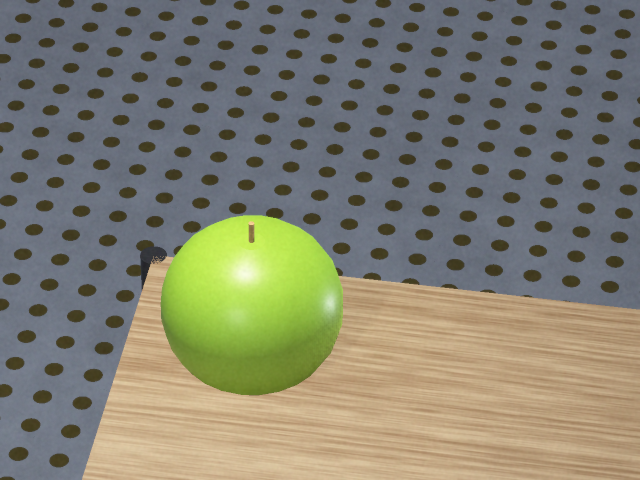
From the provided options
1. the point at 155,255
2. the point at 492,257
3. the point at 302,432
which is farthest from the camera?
the point at 492,257

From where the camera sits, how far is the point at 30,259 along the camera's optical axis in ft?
10.561

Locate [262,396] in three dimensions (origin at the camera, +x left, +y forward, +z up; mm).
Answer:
(26, 1179, -70)

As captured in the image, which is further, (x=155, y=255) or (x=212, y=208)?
(x=212, y=208)

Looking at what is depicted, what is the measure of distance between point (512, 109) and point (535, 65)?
4.05 inches

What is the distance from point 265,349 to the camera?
1.134 m

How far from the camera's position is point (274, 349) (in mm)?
1136

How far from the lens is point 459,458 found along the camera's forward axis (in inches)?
45.31

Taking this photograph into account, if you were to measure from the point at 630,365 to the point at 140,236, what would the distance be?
6.854 feet

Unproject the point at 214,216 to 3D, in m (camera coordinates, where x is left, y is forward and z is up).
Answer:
(0.131, 3.284, 0.029)

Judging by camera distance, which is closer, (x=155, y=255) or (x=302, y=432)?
(x=302, y=432)

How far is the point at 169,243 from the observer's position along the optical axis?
10.643 ft

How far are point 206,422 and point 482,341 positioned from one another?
0.444 ft

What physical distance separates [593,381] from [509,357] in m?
0.040

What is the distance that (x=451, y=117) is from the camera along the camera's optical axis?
3.440 m

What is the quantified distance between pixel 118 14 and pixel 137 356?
2444 mm

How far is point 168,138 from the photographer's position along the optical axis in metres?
3.402

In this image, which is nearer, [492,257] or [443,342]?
[443,342]

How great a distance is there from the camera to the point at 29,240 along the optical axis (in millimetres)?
3246

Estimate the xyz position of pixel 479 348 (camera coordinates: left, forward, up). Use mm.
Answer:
(-73, 1205, -49)

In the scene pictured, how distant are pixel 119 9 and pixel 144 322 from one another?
243.5 cm

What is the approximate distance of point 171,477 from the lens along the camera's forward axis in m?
1.141

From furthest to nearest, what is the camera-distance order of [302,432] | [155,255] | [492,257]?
1. [492,257]
2. [155,255]
3. [302,432]
